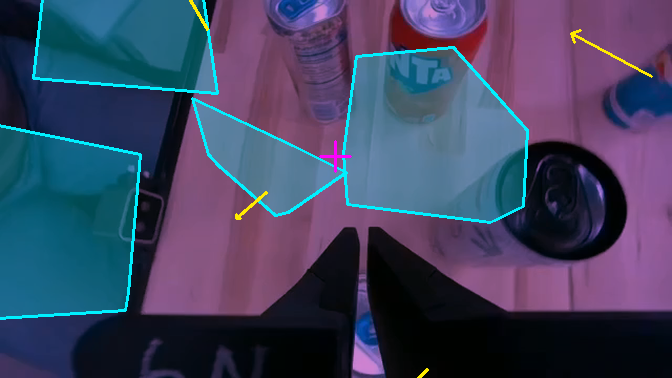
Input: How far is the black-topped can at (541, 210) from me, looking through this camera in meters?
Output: 0.147 metres
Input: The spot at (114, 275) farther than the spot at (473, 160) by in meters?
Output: 0.154 metres
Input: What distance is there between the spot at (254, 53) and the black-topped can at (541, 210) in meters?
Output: 0.310 metres
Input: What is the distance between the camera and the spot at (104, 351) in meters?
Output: 0.036 metres
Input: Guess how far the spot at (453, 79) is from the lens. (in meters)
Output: 0.245 metres
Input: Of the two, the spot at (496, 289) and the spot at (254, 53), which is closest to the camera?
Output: The spot at (496, 289)
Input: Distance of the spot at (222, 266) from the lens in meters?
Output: 0.306 metres
